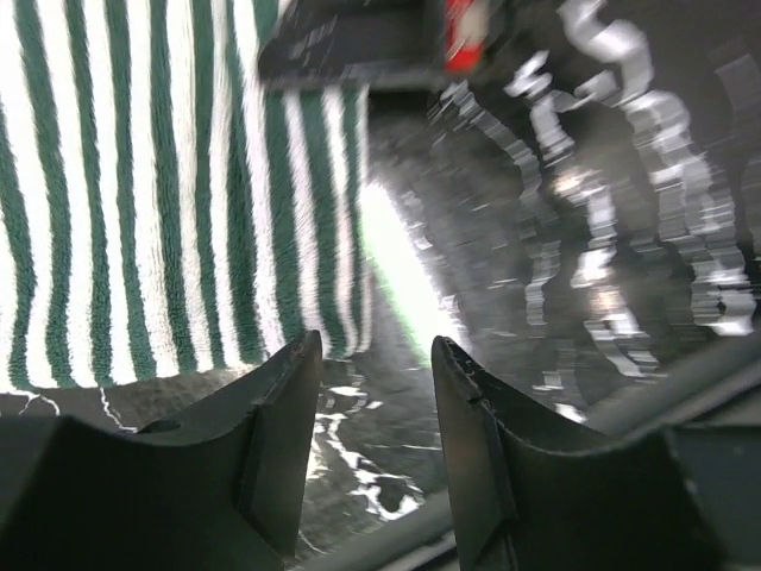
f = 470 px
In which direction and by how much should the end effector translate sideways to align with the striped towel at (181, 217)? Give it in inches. 3.5 inches to the left.
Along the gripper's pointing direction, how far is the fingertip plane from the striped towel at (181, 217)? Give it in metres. Around 0.075 metres forward.
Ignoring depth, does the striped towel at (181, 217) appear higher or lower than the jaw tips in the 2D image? In the 2D image, the striped towel at (181, 217) appears higher than the jaw tips.
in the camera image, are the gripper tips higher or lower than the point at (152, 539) The gripper tips are higher in the camera image.
